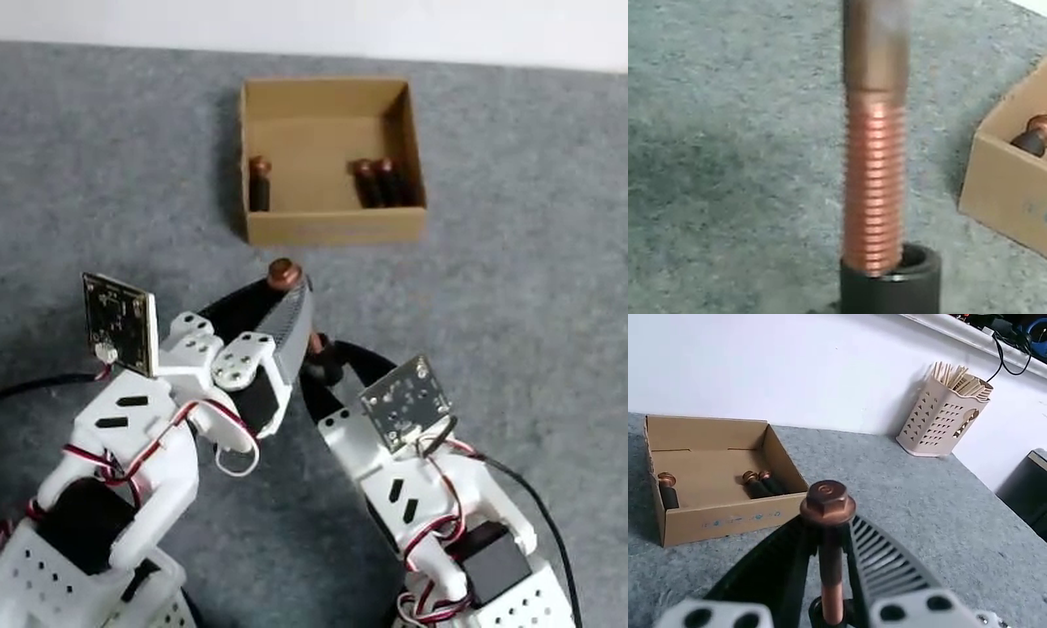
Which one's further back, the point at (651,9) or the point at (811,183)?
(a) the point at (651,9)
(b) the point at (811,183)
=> (a) the point at (651,9)
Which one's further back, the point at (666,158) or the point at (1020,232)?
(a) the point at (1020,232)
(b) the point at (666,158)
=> (b) the point at (666,158)
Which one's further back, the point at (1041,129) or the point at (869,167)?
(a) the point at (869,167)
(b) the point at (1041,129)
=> (b) the point at (1041,129)
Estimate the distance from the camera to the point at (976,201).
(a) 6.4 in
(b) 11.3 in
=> (b) 11.3 in
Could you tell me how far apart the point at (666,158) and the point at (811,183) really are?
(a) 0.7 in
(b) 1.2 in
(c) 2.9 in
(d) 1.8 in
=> (c) 2.9 in
